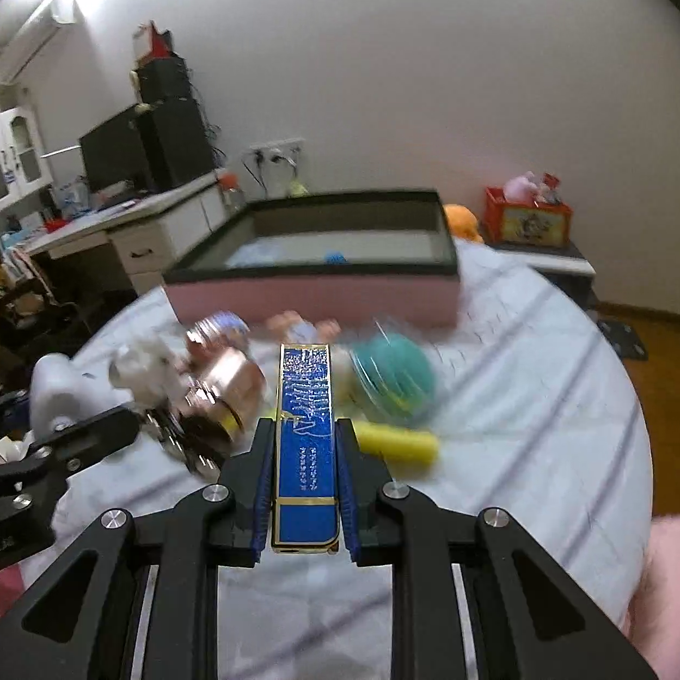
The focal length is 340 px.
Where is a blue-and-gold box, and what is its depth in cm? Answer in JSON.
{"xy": [304, 486], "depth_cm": 9.4}
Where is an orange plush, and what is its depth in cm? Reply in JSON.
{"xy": [461, 219], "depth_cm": 96.2}
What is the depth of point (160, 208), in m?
1.020
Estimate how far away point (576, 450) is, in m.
0.144
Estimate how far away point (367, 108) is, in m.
1.049
